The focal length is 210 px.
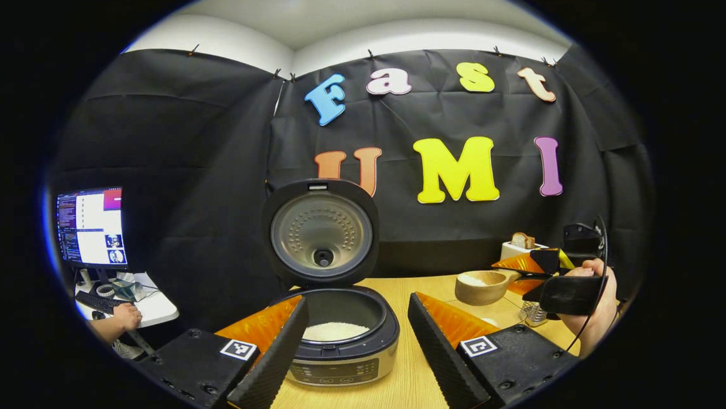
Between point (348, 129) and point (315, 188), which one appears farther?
point (348, 129)

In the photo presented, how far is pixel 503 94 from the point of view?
2.001 ft

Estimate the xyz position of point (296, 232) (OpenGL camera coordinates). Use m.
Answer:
(-0.123, -0.059, -0.358)

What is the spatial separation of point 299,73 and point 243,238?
46.49 inches

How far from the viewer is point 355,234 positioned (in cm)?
37.7

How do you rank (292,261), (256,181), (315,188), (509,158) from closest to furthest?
(315,188) → (292,261) → (509,158) → (256,181)

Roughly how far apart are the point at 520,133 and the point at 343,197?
2.631 ft

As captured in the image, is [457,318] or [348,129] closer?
[457,318]

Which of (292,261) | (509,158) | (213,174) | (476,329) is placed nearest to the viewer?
(476,329)

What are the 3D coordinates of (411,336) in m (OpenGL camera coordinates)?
(0.112, -0.337, -0.358)

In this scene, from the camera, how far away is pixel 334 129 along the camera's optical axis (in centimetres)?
91.4

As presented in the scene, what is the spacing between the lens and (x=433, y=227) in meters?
0.757

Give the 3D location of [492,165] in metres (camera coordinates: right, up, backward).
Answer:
(0.504, 0.176, -0.660)

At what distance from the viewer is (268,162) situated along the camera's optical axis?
3.146 feet

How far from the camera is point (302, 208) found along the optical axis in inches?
13.41

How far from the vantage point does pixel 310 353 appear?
6.79 inches

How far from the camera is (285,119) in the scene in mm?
968

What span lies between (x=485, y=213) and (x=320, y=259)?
0.644 metres

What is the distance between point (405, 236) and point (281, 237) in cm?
54.9

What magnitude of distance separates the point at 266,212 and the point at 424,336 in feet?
1.034

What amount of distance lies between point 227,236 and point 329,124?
2.559 feet

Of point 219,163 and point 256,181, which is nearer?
point 219,163

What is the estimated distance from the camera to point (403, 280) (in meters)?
0.746
